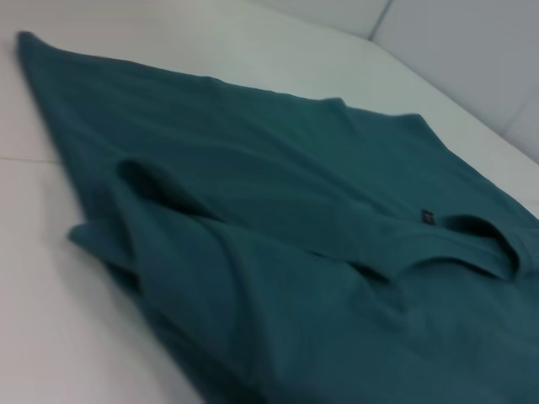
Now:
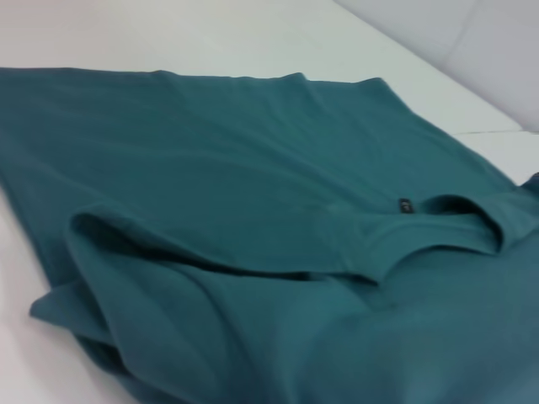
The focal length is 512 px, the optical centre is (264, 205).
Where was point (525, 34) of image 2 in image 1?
out of view
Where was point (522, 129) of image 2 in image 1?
out of view
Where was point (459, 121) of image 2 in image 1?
[524, 188]
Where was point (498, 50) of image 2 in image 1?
out of view
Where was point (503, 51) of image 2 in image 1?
out of view
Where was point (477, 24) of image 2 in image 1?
out of view
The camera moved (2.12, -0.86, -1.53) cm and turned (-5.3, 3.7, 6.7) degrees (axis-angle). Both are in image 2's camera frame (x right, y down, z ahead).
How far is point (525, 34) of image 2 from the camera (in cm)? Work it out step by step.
Match in image 1: out of view, so can't triangulate
Depth ≈ 81.3 cm
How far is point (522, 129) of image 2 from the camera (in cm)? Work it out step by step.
Match in image 1: out of view, so can't triangulate
Depth ≈ 82.5 cm
